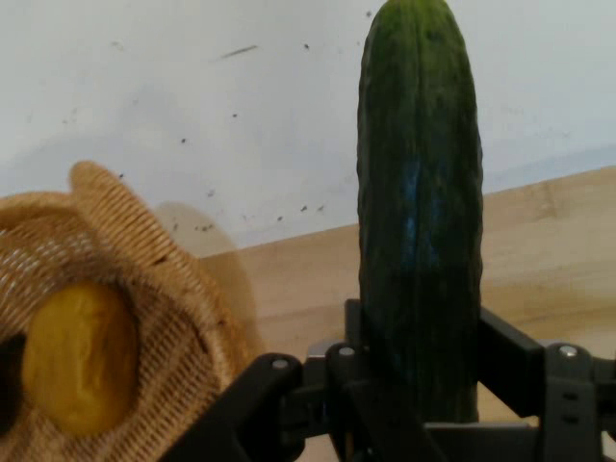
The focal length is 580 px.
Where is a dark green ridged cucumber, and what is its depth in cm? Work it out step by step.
Pixel: (420, 172)
Opposite edges: (358, 210), (481, 210)
Span in pixels = 481 - 358 = 123 px
Physical span ≈ 3.2 cm
Depth = focal length * physical span / span in pixels = 580 * 3.2 / 123 = 15.1 cm
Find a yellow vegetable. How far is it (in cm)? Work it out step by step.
Pixel: (80, 355)
Opposite edges: (77, 434), (82, 282)
Span in pixels = sqrt((82 - 77)^2 + (434 - 282)^2) = 152 px
Physical span ≈ 8.8 cm
Depth = focal length * physical span / span in pixels = 580 * 8.8 / 152 = 33.6 cm
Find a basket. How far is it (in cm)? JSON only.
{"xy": [87, 218], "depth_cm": 26.0}
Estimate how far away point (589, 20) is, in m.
0.322
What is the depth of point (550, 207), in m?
0.305
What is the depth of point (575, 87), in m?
0.322
